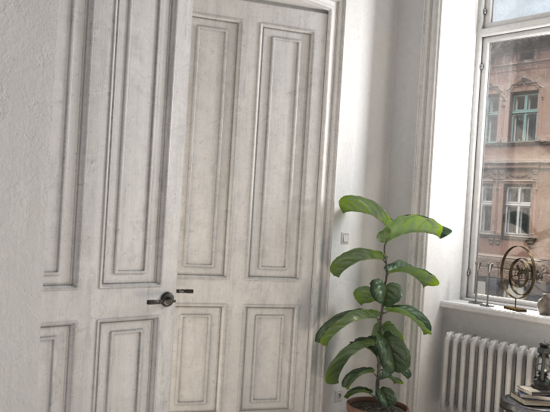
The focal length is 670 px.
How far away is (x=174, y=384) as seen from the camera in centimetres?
407

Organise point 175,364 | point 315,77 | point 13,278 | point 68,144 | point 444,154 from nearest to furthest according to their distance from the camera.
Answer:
point 13,278 → point 68,144 → point 175,364 → point 315,77 → point 444,154

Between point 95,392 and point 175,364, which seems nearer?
point 95,392

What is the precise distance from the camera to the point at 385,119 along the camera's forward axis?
4.84 m

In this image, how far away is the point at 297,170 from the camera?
14.3 ft

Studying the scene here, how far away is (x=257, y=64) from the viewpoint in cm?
422

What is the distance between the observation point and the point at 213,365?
4157 mm

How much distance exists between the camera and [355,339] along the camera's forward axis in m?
4.43

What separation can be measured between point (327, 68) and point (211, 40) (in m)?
0.78

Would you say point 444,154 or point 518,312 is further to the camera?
point 444,154

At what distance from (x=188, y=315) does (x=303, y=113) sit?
1.49 meters

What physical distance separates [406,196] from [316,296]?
1.00 meters

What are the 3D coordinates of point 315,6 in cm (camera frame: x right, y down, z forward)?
(26, -128, 433)

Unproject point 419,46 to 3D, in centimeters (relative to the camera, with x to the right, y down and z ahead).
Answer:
(100, -111, 474)

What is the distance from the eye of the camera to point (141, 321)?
3.50 m

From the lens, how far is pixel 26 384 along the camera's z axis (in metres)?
3.02

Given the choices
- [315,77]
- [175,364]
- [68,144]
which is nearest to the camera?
[68,144]

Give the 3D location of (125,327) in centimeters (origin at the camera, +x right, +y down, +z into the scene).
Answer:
(-78, 63, 343)

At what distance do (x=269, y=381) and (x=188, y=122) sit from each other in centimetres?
173

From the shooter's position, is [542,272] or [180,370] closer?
[180,370]

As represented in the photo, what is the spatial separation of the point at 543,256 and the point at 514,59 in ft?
4.51

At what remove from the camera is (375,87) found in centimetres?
475

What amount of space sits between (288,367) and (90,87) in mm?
2202
